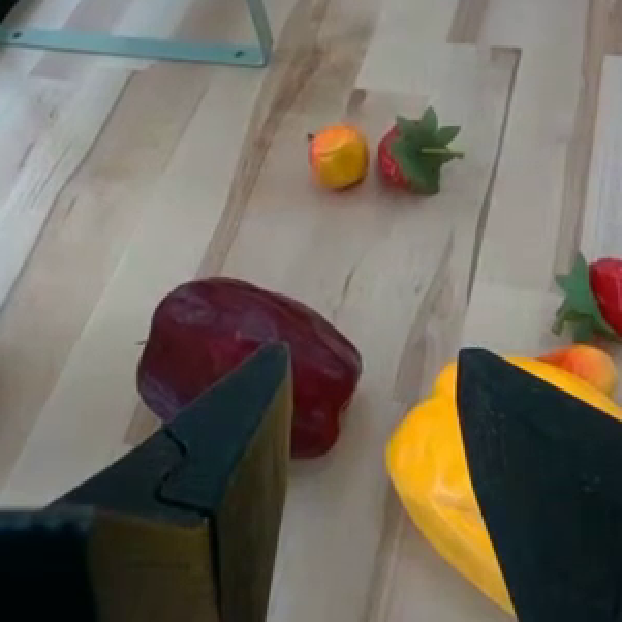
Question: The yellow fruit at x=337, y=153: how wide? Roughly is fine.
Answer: approx. 3 cm

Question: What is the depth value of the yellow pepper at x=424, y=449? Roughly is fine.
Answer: approx. 21 cm

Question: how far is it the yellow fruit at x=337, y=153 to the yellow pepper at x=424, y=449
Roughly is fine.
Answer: approx. 16 cm

